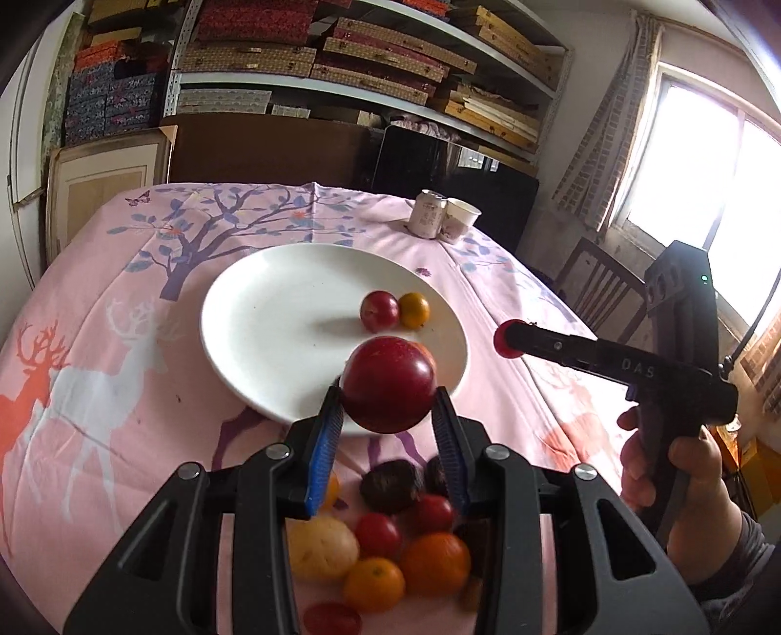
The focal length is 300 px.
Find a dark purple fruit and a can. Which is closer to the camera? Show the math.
Dark purple fruit: at (389, 488), depth ≈ 17.3 cm
Can: at (424, 223), depth ≈ 57.3 cm
Compare the depths: 17.3 < 57.3
Closer to the camera: dark purple fruit
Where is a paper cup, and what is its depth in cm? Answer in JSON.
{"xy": [462, 215], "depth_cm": 56.7}
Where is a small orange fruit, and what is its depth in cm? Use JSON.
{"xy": [435, 563], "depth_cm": 12.5}
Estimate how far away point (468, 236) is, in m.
0.659
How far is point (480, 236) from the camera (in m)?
0.683
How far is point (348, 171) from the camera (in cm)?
116.8
